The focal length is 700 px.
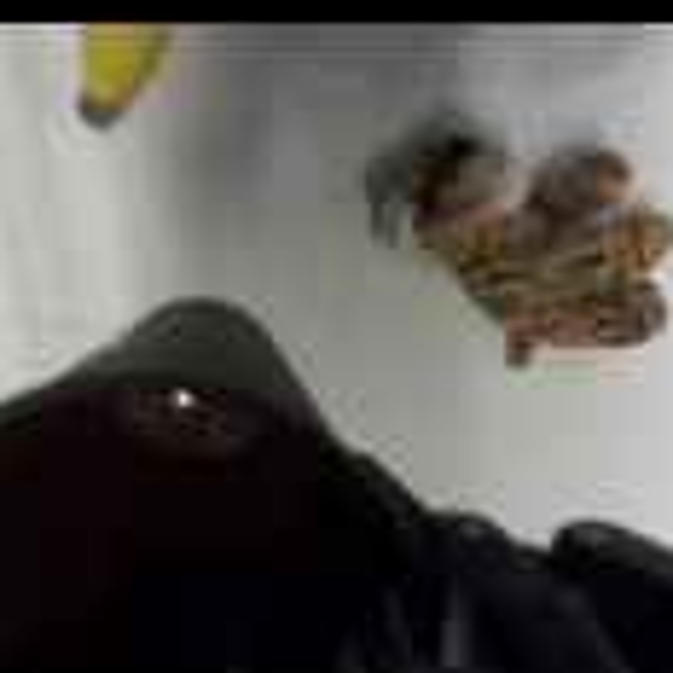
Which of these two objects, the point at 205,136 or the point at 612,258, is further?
the point at 205,136

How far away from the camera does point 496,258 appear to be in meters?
0.35

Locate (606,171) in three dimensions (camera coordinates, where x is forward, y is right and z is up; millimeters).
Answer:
(356, 122, 75)

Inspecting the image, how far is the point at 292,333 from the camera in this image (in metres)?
0.40

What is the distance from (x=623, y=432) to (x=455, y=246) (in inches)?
6.95

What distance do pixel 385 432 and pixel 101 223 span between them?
0.667 ft

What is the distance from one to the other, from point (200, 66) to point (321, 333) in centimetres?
15.3

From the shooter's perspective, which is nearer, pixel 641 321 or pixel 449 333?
pixel 641 321

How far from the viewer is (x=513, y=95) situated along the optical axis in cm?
37.8

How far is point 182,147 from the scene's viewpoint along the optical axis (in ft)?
1.20

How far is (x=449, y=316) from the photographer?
0.41m

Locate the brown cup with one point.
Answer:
(130,507)

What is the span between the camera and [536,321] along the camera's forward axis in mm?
361

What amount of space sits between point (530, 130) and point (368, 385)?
15.6 centimetres

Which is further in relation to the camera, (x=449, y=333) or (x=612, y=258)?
(x=449, y=333)

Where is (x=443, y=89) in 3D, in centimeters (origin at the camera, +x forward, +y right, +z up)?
(37.2, 5.1, 12.2)

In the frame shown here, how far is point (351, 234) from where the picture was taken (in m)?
0.39

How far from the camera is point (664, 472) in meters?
0.45
